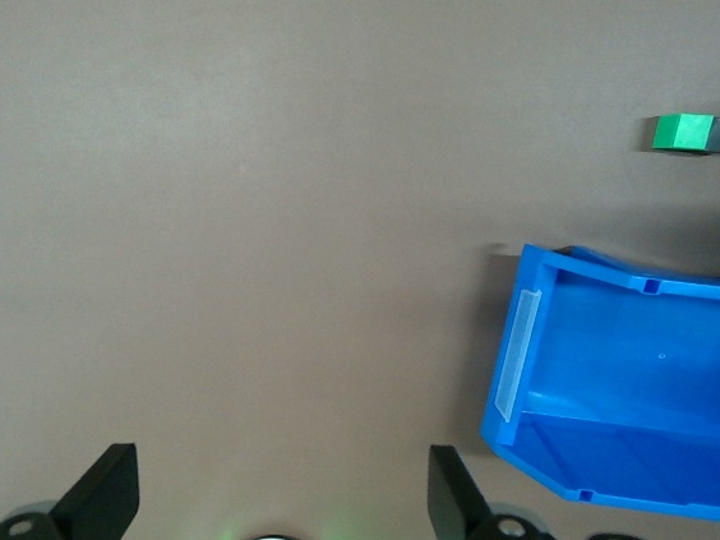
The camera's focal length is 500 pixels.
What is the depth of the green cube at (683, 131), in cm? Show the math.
Real size ≈ 3.5 cm
Opposite edges: (682, 150), (684, 114)
Apparent size = √((684 − 682)² + (150 − 114)²) = 36 px
Depth = focal length × real size ÷ apparent size = 500 × 3.5 ÷ 36 = 48.6 cm
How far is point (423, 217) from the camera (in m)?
0.584
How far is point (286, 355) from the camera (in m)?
0.643
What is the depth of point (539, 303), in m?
0.525
